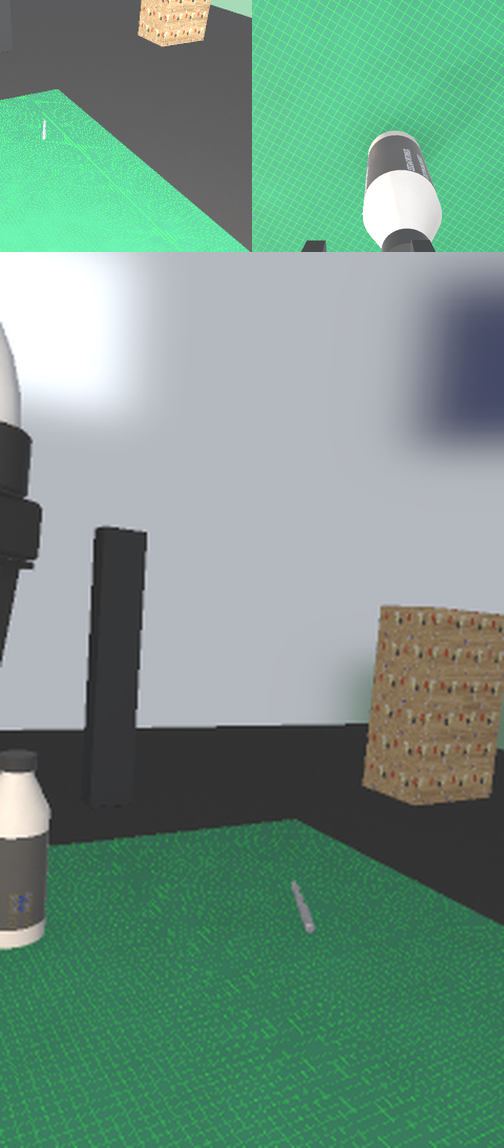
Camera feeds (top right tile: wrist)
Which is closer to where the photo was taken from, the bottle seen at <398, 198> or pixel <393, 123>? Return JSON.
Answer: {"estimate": "bottle seen at <398, 198>"}
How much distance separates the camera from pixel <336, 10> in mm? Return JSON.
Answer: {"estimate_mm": 281}
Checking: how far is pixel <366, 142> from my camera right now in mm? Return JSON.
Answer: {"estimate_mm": 318}
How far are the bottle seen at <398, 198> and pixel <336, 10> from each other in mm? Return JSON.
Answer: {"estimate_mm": 183}
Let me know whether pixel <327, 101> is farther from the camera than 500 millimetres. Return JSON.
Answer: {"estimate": false}
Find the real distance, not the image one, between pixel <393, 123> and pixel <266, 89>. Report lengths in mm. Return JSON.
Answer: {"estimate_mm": 134}
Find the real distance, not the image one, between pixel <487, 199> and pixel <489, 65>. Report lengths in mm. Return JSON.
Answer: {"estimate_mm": 146}
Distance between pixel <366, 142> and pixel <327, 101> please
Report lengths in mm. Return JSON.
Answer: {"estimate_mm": 60}
